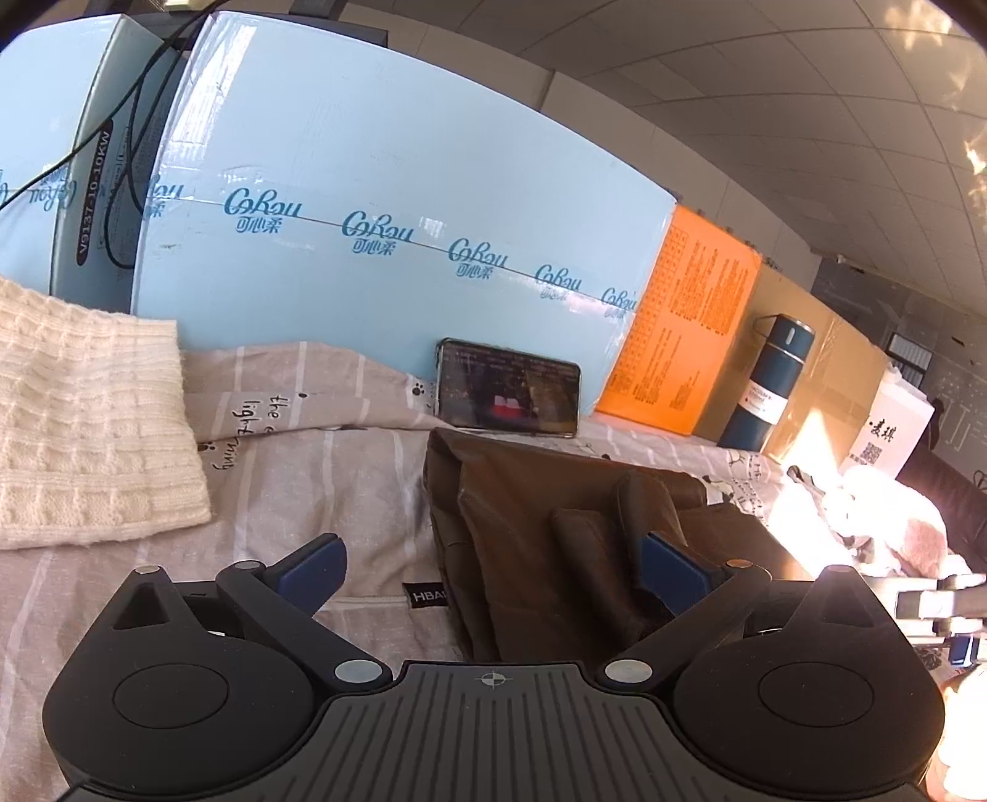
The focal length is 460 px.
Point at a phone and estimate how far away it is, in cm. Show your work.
Pixel: (488, 388)
Edges: (502, 431), (512, 350)
Apparent size = √((512 − 502)² + (431 − 350)²) = 82 px
Physical size ≈ 7.2 cm
Depth = focal length × physical size ÷ apparent size = 460 × 7.2 ÷ 82 = 40.4 cm
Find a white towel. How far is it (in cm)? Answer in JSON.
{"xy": [115, 396], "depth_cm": 16.4}
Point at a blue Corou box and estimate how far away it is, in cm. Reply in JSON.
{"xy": [347, 193], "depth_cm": 27.8}
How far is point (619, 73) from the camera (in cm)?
281.0
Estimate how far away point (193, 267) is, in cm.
24.7
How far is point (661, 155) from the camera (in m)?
3.773
